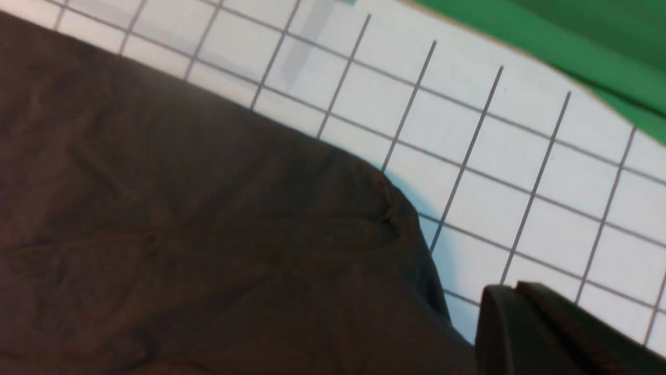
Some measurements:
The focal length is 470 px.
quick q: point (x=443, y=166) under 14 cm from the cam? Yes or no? No
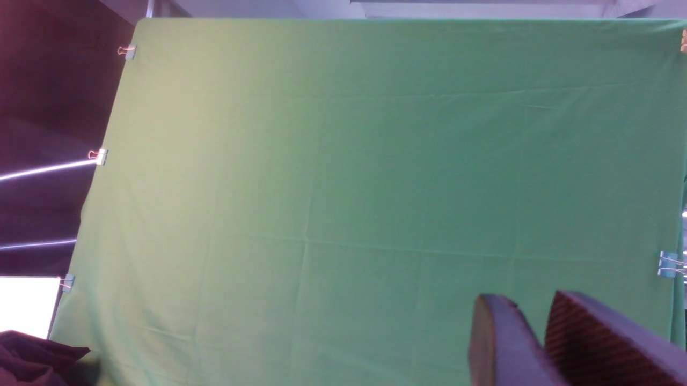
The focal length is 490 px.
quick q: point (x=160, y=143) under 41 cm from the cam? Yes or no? No
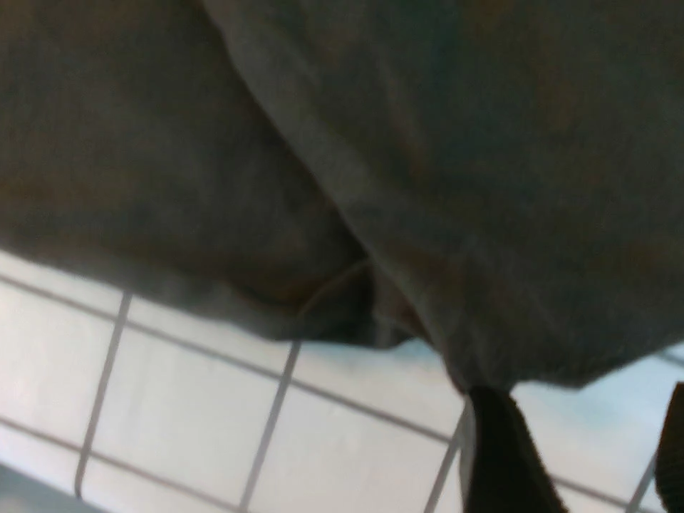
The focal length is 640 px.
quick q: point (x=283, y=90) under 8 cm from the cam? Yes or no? No
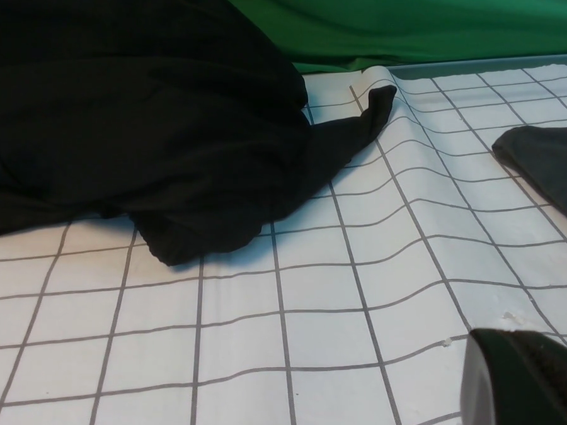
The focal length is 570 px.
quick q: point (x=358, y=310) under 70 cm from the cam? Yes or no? Yes
